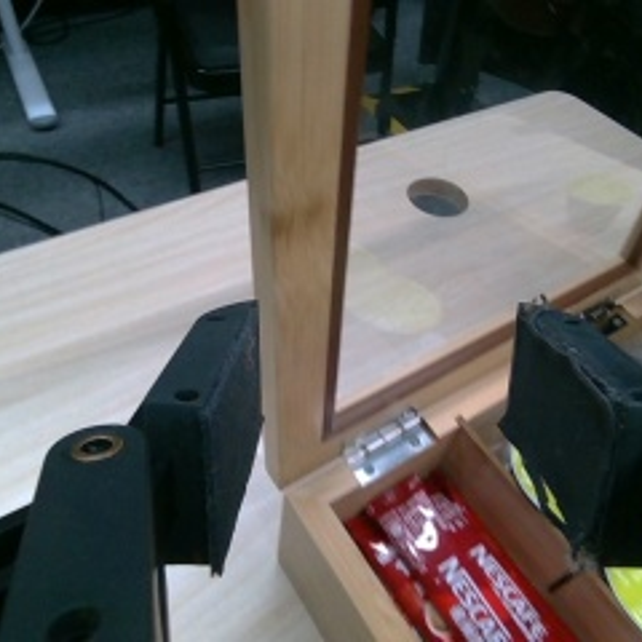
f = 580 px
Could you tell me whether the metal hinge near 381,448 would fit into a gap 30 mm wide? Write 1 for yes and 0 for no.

1

